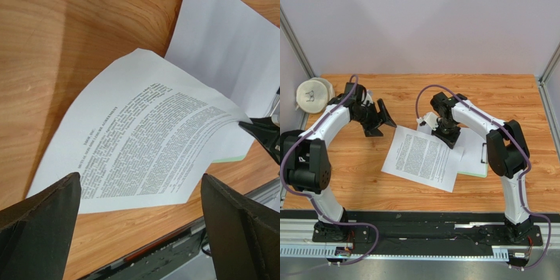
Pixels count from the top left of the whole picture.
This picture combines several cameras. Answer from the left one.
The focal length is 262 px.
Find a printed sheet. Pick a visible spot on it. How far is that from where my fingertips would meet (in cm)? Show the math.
Where the fingertips would meet: pixel (140, 180), depth ~ 14.9 cm
Printed sheet: pixel (152, 145), depth ~ 32.3 cm
Ahead = object depth - fingertip depth = 32.3 - 14.9 = 17.4 cm
Right of the fingertips ~ 1.4 cm
Down from the fingertips ~ -2.2 cm
Straight-line distance = sqrt(ahead**2 + right**2 + down**2) = sqrt(17.4**2 + 1.4**2 + (-2.2)**2) = 17.6 cm
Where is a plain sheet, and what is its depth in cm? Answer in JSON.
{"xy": [237, 48], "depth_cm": 32.6}
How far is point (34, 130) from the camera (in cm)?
21.8
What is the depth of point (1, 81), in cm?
18.3
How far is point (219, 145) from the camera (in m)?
0.430
